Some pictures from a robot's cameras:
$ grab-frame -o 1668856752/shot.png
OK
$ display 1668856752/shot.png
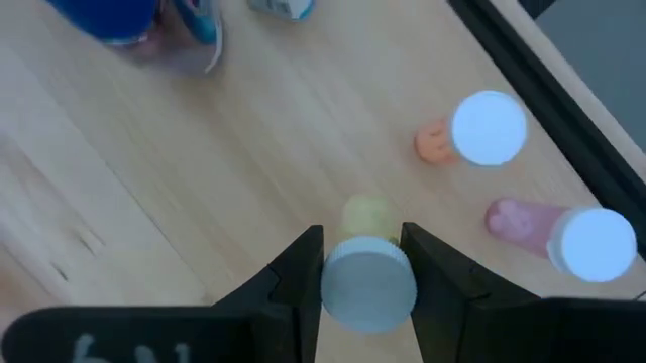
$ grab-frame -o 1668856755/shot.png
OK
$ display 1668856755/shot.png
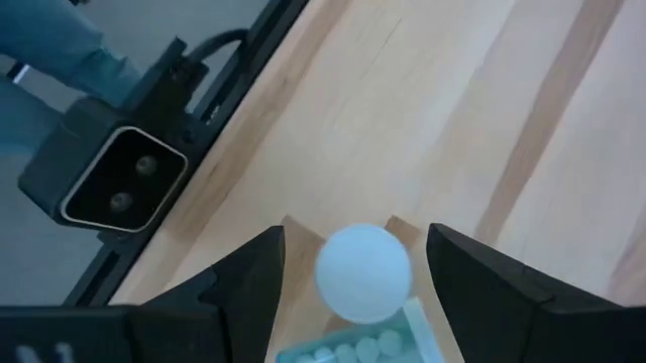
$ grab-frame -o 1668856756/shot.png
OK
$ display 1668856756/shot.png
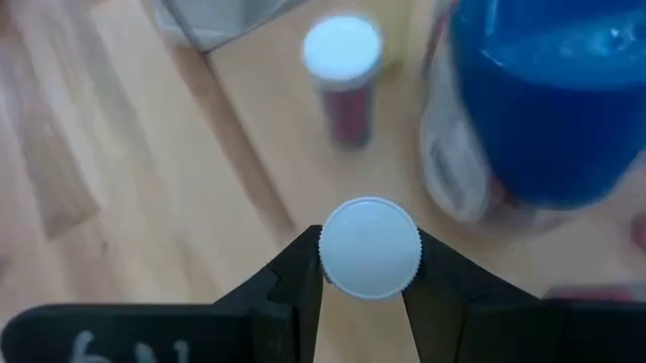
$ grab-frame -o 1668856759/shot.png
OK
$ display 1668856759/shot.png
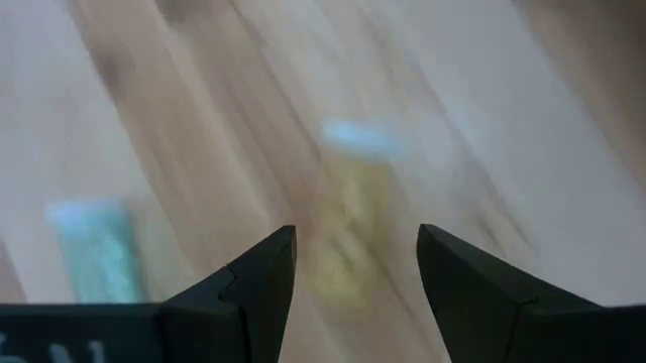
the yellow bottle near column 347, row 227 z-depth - 14 cm
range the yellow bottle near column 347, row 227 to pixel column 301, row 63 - 7 cm
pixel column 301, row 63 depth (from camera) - 14 cm
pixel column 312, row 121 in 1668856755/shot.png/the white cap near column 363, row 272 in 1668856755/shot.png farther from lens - pixel column 312, row 121 in 1668856755/shot.png
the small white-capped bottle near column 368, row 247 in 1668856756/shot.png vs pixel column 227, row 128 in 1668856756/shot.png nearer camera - the small white-capped bottle near column 368, row 247 in 1668856756/shot.png
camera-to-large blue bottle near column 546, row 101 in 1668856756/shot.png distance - 7 cm
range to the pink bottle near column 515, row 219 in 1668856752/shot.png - 16 cm
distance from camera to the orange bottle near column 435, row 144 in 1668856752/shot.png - 17 cm
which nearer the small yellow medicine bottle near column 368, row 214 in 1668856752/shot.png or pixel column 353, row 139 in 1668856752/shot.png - the small yellow medicine bottle near column 368, row 214 in 1668856752/shot.png
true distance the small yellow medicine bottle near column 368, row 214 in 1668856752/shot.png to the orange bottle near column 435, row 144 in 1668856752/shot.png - 5 cm
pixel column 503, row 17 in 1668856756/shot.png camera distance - 7 cm
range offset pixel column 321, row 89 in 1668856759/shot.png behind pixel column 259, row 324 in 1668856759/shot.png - 7 cm
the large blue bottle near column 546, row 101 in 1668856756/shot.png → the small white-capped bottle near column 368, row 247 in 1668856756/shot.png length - 5 cm
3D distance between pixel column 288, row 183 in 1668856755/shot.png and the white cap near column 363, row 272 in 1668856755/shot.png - 8 cm
